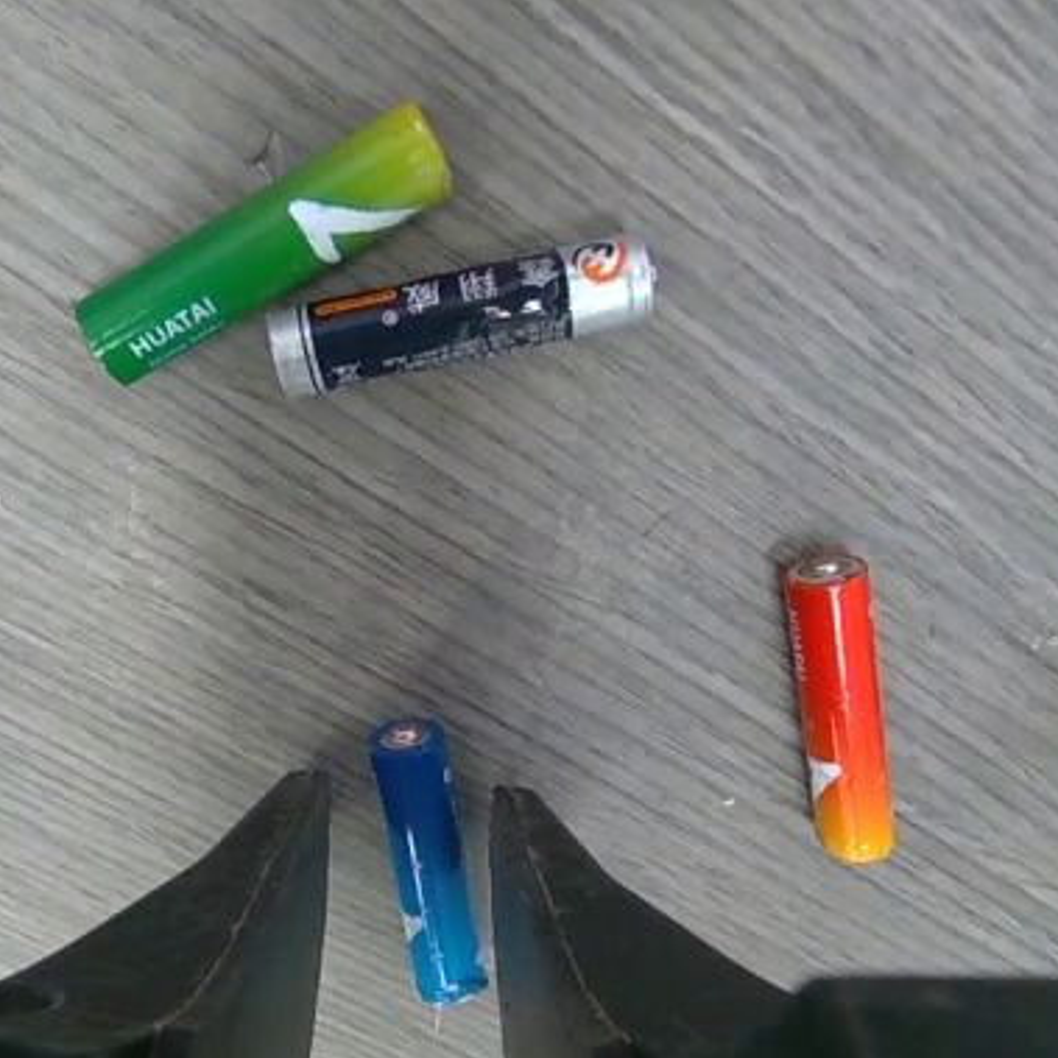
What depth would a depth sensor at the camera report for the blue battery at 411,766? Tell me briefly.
Maybe 142 mm.
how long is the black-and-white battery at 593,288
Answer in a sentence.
It's about 42 mm long.
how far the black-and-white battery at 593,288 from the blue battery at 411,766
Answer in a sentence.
It comes to 62 mm.
